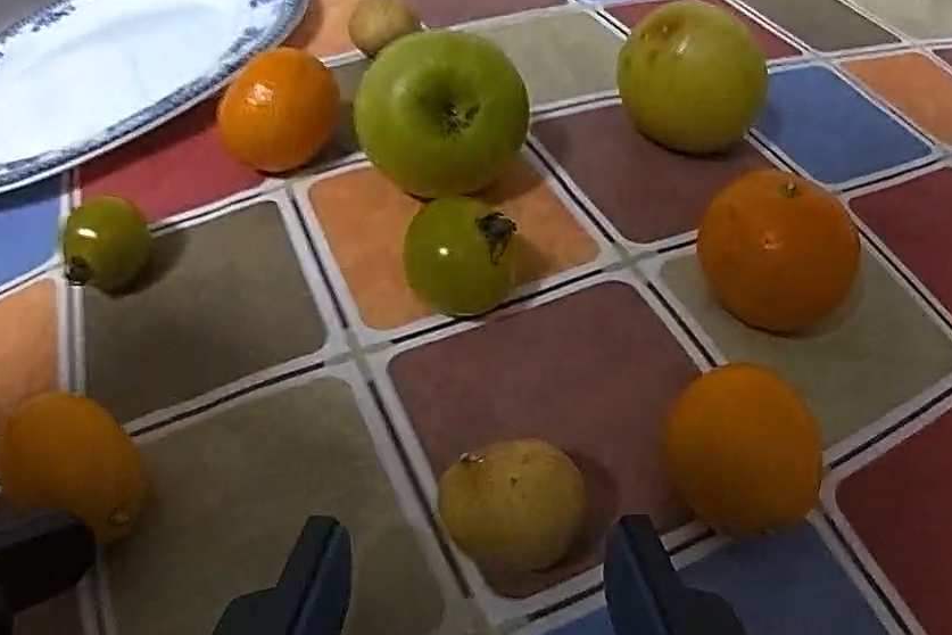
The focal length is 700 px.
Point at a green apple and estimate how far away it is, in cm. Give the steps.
Location: (439, 107)
Endpoints: (382, 171), (501, 52)
Size in pixels = √((501 − 382)² + (171 − 52)²) = 168 px
True size ≈ 4.7 cm
Distance = focal length × true size ÷ size in pixels = 700 × 4.7 ÷ 168 = 19.6 cm
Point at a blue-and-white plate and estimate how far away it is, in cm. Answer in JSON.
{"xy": [110, 62], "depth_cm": 28.5}
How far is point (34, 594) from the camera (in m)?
0.106
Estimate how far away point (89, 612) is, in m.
0.128
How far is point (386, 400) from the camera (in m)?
0.162
